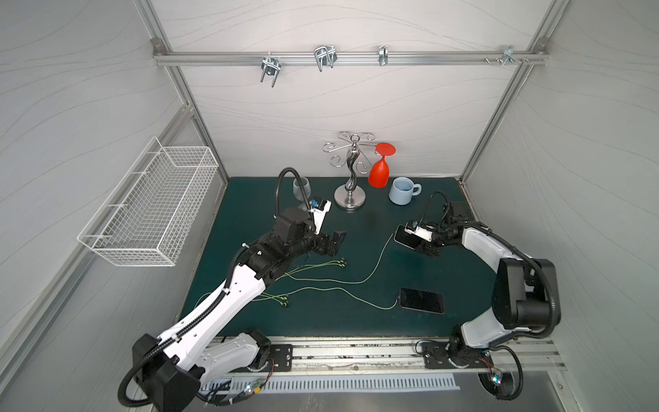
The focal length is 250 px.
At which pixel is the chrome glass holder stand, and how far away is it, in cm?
(351, 197), 115.8 cm
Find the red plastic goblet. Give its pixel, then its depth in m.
(379, 171), 0.993 m
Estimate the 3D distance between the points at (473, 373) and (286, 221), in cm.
70.9
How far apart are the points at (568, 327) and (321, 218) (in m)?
0.789
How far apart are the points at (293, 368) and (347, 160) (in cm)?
71.4
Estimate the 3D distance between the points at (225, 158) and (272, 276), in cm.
83.1
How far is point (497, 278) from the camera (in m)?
0.500
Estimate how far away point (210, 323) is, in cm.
42.6
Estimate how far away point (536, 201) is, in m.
0.833
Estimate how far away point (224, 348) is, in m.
0.553
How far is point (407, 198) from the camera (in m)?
1.138
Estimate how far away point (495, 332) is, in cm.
54.1
